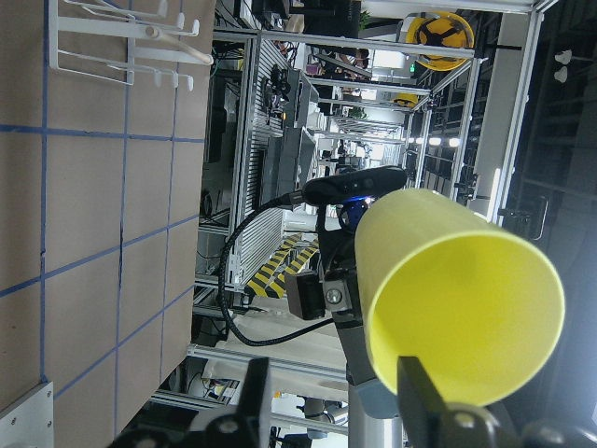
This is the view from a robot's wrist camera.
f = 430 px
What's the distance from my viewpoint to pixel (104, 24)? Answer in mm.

I'd say 643 mm.

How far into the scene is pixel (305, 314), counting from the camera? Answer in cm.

30 cm or so.

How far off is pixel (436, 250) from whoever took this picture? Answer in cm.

Pixel (436, 250) sits about 22 cm away.

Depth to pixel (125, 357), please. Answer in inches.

I'd say 41 in.

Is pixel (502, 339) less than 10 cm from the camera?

No.

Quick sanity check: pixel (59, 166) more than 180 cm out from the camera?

No.

